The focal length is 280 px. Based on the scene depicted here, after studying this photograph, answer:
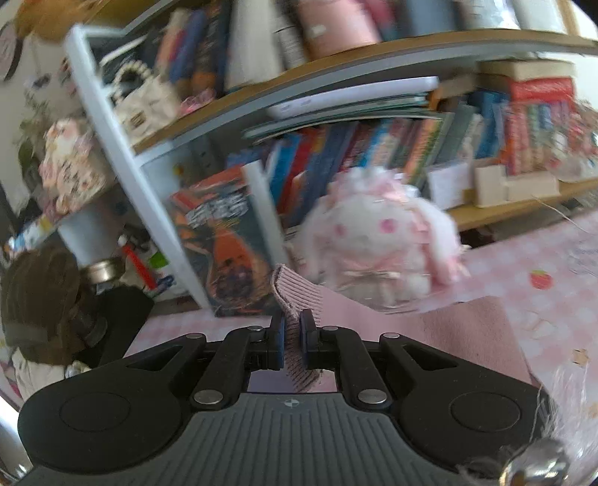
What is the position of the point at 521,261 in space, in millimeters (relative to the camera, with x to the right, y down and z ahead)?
(345, 19, 306)

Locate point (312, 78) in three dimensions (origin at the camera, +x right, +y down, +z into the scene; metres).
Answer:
(0.033, -0.246, 0.349)

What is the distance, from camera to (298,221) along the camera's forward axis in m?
0.466

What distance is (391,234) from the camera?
31.4 cm

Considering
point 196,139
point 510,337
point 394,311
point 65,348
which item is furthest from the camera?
point 196,139

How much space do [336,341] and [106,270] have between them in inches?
27.00

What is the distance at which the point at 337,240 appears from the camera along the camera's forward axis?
0.353 metres

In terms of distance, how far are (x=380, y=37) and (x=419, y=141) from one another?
185mm

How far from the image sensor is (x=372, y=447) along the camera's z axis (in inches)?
1.57

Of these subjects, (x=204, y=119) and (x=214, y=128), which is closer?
(x=204, y=119)

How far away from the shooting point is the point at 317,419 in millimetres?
49

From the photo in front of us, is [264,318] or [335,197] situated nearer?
[335,197]

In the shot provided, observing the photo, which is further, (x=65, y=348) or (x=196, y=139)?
(x=196, y=139)

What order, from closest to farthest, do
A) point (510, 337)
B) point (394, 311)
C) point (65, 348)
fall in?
point (510, 337) < point (394, 311) < point (65, 348)

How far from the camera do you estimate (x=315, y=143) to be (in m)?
0.427

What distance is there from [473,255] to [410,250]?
14.8 centimetres

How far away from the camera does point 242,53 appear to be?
27.5 cm

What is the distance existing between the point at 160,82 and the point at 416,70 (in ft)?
1.436

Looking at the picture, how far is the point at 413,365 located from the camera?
0.217ft

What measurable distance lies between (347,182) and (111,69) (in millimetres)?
425

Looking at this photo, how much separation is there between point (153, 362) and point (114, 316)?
58.4cm

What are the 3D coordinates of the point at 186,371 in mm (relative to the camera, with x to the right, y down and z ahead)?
(-29, 34, 69)

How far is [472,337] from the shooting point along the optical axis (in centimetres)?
24.8
